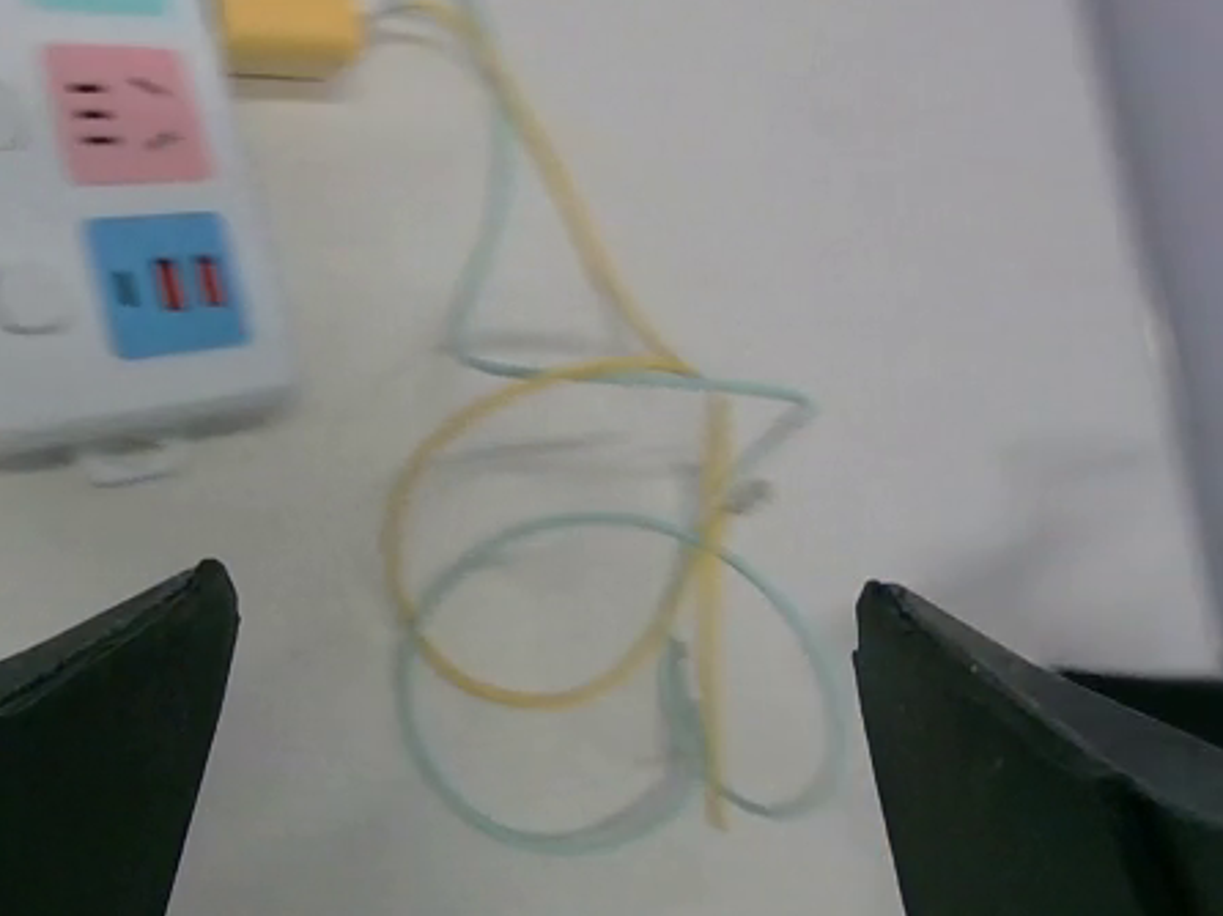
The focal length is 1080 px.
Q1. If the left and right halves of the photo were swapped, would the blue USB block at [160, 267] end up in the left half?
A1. No.

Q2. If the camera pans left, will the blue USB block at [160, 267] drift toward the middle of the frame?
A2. Yes.

